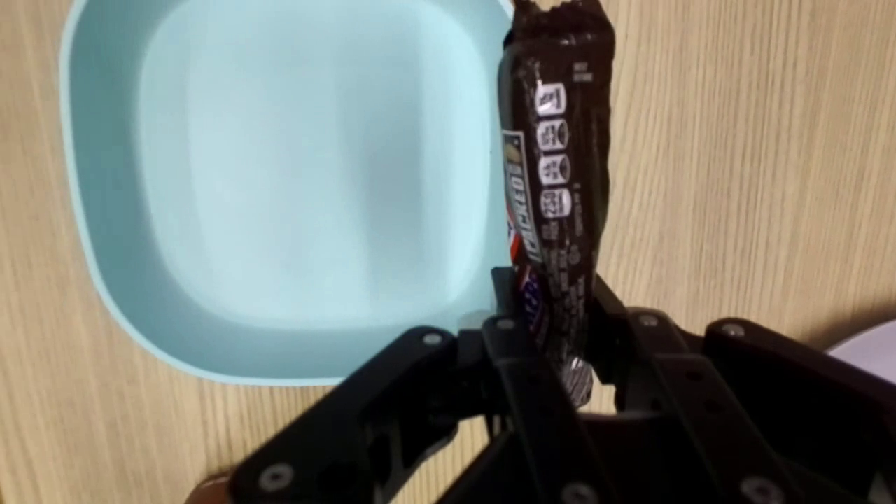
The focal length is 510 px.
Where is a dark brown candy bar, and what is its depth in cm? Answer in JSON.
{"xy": [555, 72], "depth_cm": 11.7}
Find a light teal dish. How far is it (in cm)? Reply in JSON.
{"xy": [281, 135], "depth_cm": 23.1}
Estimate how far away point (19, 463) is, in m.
0.251
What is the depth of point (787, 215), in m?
0.273
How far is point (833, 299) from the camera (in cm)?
28.7
